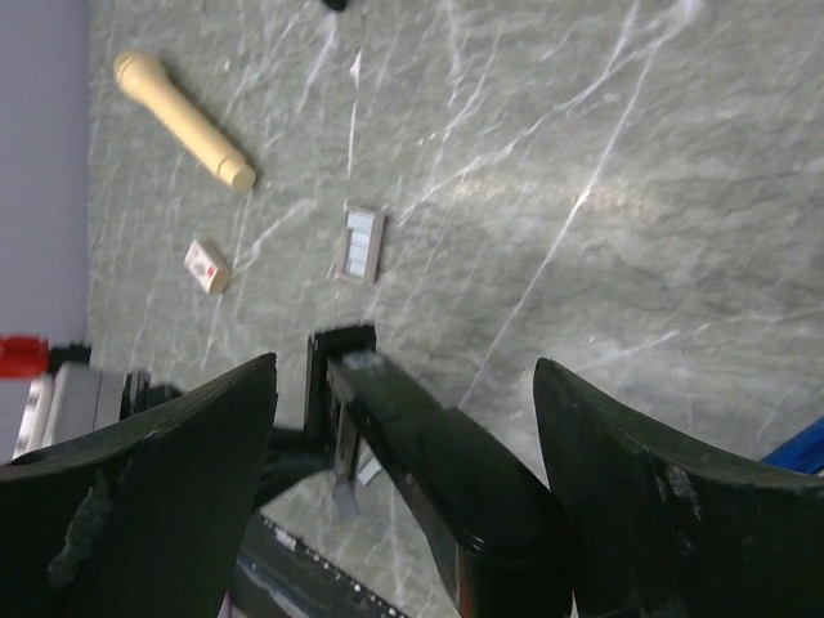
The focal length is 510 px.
Looking down the gripper's axis, the fingertips are behind the small pale rectangular block @ x=204, y=263 by 11 in.
The TCP must translate sideways to align with the small pale rectangular block @ x=204, y=263, by 8 in to the left.
